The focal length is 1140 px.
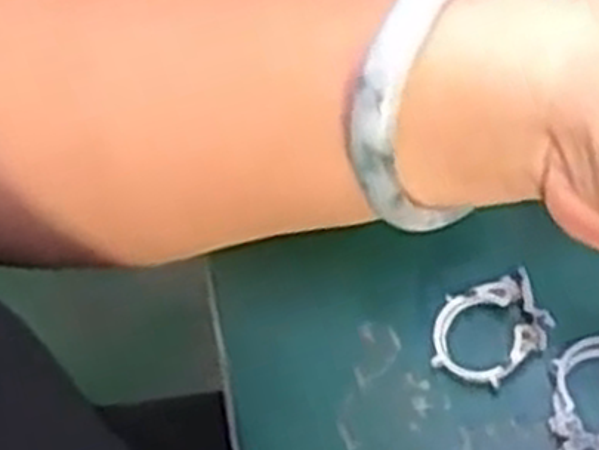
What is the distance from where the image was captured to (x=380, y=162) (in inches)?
9.74

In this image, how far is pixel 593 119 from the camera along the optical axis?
0.696 ft

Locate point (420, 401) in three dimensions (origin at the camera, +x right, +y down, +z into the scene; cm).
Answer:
(3.3, 4.7, 30.8)

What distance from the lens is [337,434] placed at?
31.1 cm

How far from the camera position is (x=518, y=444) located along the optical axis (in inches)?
11.84

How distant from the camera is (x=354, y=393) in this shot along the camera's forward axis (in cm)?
31.2

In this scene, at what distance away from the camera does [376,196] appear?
0.25m

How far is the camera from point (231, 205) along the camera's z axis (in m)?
0.29

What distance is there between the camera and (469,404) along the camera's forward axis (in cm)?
30.6

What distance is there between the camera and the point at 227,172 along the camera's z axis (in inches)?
11.33
